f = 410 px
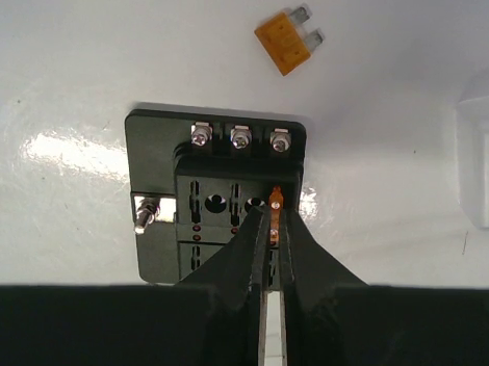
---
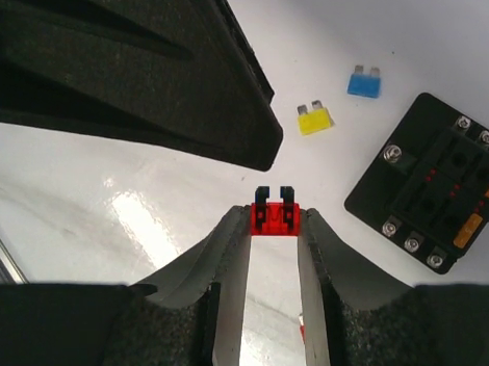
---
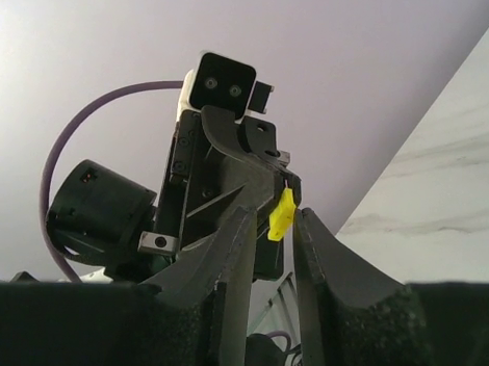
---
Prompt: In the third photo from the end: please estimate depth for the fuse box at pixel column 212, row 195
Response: approximately 15.9cm

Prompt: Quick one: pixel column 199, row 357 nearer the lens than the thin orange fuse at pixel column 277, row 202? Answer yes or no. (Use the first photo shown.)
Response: yes

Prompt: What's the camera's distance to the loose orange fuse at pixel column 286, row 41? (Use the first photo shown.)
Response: approximately 14.0cm

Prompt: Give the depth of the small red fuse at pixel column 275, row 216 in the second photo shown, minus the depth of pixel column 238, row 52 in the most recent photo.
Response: -52.7cm

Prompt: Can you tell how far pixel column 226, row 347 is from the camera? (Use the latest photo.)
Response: approximately 7.7cm

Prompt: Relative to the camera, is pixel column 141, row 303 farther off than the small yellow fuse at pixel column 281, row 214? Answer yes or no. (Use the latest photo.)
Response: no

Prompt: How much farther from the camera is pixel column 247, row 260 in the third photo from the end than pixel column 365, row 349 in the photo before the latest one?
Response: 4.4cm

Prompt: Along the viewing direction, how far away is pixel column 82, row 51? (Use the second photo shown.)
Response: approximately 9.1cm

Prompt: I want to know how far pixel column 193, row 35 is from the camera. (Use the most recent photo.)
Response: approximately 66.4cm

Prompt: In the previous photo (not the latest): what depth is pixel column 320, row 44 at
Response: approximately 25.3cm

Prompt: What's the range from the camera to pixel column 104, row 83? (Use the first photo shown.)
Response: approximately 15.7cm

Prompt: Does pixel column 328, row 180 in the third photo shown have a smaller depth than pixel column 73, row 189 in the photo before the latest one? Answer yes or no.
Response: no

